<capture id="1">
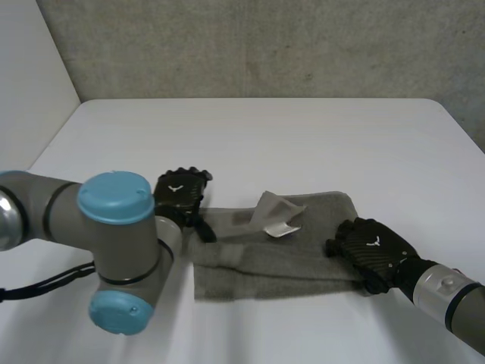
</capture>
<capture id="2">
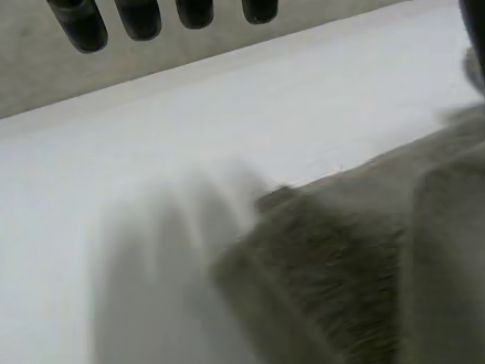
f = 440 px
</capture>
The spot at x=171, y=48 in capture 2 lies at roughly 64.8 cm from the camera.
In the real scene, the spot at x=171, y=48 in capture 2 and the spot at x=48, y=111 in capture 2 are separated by 19.6 cm, point to point.
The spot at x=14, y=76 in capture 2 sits 60.1 cm from the camera.
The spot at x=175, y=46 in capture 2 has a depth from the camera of 64.9 cm.
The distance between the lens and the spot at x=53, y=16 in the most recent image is 58.8 cm.
